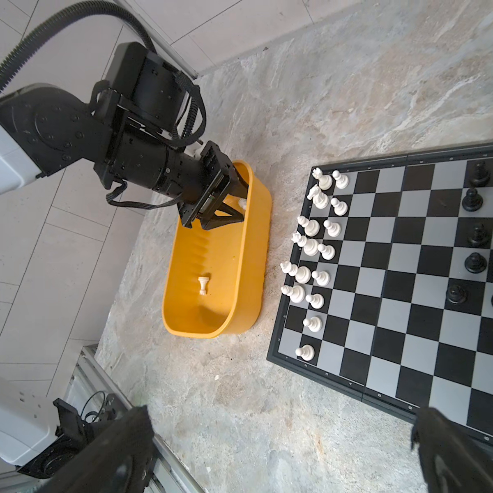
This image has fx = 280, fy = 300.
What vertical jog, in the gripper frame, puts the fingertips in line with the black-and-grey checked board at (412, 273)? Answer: In the tool frame, the vertical correction needed to align with the black-and-grey checked board at (412, 273) is 1.6 inches down.
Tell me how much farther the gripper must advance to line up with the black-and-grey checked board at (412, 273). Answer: Roughly 6.9 inches ahead of the tips.
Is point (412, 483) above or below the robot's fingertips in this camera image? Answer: Point (412, 483) appears below the robot's fingertips in the camera image.
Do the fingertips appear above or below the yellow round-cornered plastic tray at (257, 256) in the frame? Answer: The fingertips appear below the yellow round-cornered plastic tray at (257, 256) in the frame.
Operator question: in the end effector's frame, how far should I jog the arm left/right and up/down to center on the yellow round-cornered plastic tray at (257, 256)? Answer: You'd move 1.1 inches to the left and 3.1 inches down.
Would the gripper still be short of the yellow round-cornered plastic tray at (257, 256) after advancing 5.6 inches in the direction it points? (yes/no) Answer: yes
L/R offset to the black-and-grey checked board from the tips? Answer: About 5.2 inches to the right, I think.
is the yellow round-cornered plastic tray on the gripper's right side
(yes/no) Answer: no
